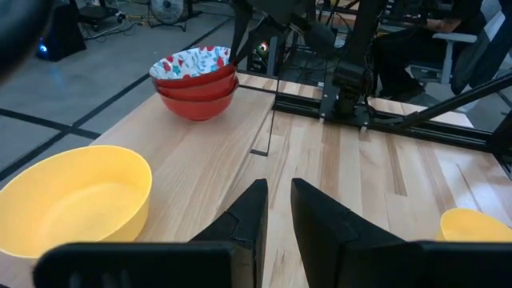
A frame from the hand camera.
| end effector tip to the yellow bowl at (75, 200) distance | 241 millimetres |
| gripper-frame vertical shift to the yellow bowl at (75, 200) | 81 millimetres down |
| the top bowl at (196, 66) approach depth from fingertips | 323 millimetres |
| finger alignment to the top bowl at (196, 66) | 107 millimetres to the left; 35 millimetres up |
